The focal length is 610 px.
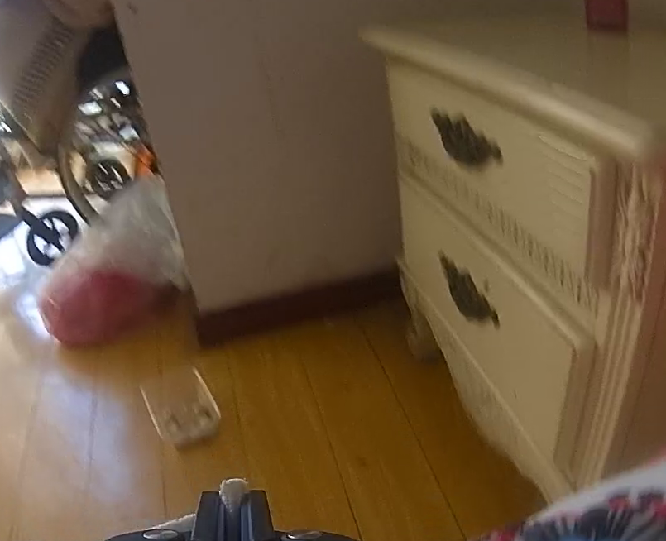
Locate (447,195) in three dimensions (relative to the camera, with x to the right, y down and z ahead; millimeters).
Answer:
(138, -91, 735)

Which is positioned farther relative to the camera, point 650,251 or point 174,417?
point 174,417

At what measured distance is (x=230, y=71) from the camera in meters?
0.980

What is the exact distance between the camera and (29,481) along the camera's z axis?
0.917m

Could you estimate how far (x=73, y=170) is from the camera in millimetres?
1479

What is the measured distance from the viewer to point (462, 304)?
2.498 feet

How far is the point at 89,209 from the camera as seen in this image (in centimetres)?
149.5

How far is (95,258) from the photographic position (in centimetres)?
123.8

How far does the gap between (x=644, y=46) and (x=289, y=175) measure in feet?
2.113

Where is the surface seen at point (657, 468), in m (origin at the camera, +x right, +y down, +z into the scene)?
(0.144, 0.079, 0.233)

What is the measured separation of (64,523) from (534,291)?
751 millimetres

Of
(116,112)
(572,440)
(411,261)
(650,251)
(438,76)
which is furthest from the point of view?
(116,112)

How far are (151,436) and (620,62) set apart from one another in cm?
88.6

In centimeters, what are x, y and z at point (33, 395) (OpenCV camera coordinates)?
(-60.3, 24.5, 112.7)

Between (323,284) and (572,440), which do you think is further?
(323,284)

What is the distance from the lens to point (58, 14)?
112.7 centimetres

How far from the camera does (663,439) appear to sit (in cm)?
50.7

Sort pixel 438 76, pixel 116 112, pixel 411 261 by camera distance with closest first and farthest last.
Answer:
pixel 438 76 < pixel 411 261 < pixel 116 112

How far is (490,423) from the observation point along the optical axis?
764mm

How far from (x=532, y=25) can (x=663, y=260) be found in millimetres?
476

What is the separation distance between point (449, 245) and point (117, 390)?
697 mm

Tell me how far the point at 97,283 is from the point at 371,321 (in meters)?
0.565

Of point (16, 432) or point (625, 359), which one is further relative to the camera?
point (16, 432)
